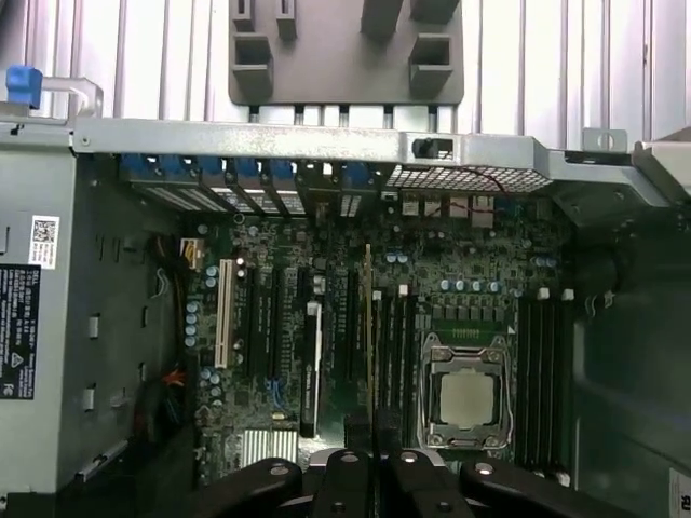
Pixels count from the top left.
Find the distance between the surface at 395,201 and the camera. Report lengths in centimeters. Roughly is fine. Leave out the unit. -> 35
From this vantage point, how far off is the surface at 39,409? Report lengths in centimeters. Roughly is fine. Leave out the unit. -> 20
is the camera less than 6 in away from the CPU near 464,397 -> no
